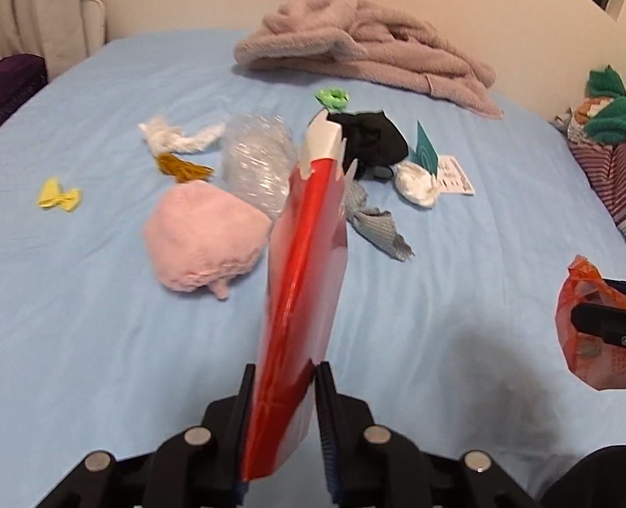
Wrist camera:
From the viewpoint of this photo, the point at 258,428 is 7.5 cm away.
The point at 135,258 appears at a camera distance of 28.7 cm.
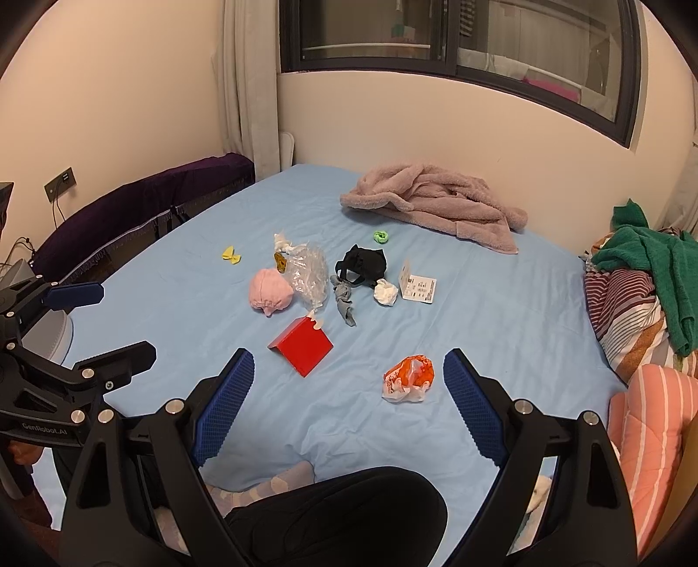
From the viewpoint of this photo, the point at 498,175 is 82.4 cm away.
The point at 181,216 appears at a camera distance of 103.4 cm.
